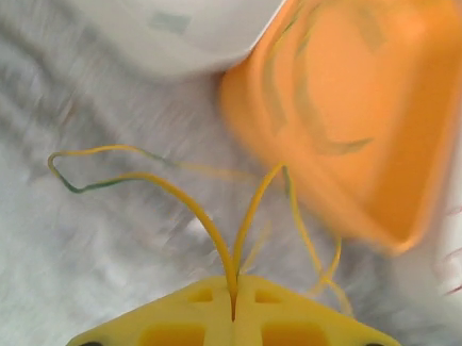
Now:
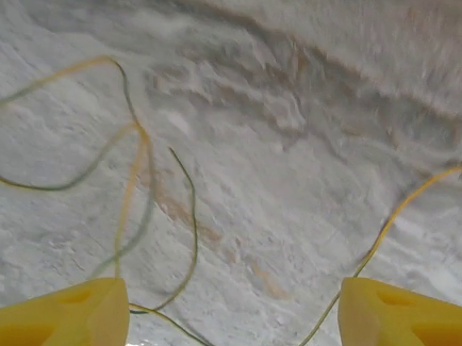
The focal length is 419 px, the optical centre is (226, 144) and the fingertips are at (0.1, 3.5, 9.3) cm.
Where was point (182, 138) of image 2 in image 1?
out of view
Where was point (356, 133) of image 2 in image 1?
[99, 184]
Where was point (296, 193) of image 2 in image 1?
[27, 222]
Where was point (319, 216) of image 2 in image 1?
[42, 249]
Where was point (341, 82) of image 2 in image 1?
[101, 138]
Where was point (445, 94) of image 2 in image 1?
[176, 175]
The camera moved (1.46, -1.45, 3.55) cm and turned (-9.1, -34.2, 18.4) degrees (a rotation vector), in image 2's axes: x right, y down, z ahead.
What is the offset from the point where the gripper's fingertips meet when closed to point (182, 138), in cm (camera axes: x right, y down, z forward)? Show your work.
In image 1: out of view, so can't triangulate
Depth ≈ 25.9 cm
Right of the camera = (x − centre x) × depth ÷ focal length = (182 − 226) × 25.9 ÷ 419 = -2.7 cm
Down from the camera = (y − centre y) × depth ÷ focal length = (138 − 144) × 25.9 ÷ 419 = -0.4 cm
Offset = (right, down, depth) − fingertips = (-2.7, -0.4, 25.9) − (0.1, 3.5, 9.3) = (-2.8, -3.9, 16.6) cm
Would closing now pinch that exact spot? no
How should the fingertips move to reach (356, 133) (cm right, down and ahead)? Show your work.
In image 1: (99, 184)
Lens distortion: small
With the camera's turn undone = (99, 184) rotated by (9.1, 34.2, -18.4) degrees = (361, 113)
Disparity in y = 113 − 133 = -20 px
Pixels from centre = 113 − 144 = -31 px
Depth = (focal length × move down − pixels from centre × move ahead) ÷ disparity = (419 × (-1.45) − (-31) × 3.55) ÷ (-20) = (-607.55 − (-110.05)) ÷ (-20) = -497.5 ÷ (-20) = 24.9 cm
Right of the camera = (x − centre x) × depth ÷ focal length = (356 − 226) × 24.9 ÷ 419 = 7.7 cm
Down from the camera = (y − centre y) × depth ÷ focal length = (133 − 144) × 24.9 ÷ 419 = -0.7 cm
Offset = (right, down, depth) − fingertips = (7.7, -0.7, 24.9) − (0.1, 3.5, 9.3) = (7.6, -4.2, 15.6) cm
Would closing now pinch that exact spot? no
